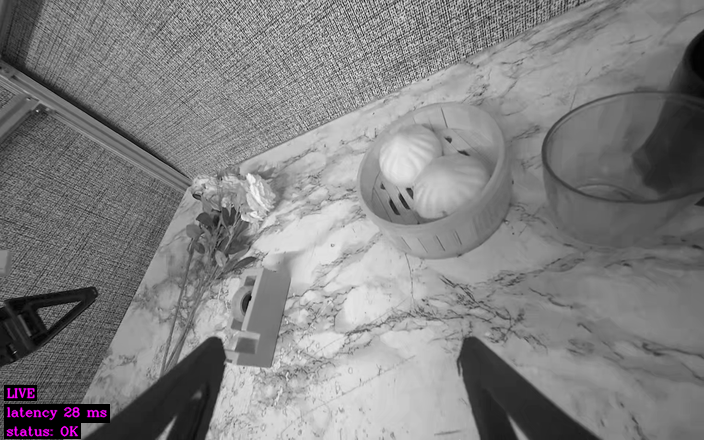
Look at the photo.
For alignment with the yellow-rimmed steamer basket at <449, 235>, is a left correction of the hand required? no
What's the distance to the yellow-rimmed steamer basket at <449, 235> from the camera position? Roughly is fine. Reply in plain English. Close to 24 cm.
